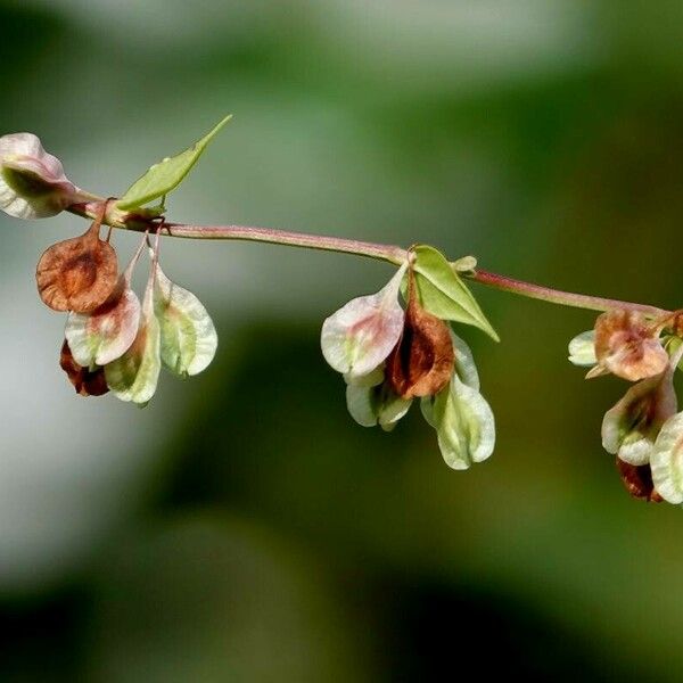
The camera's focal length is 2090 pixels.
1. The brown capsule at pixel (420, 352) is how far from the camera in cm? Round it. Number only.
18
2. Is the pale green fruit wing at pixel (183, 328) in excess of 37 cm from the lens? True or false?
False
3. please estimate depth for the point at (630, 453)
Give it in cm. Round it. Number only.
19
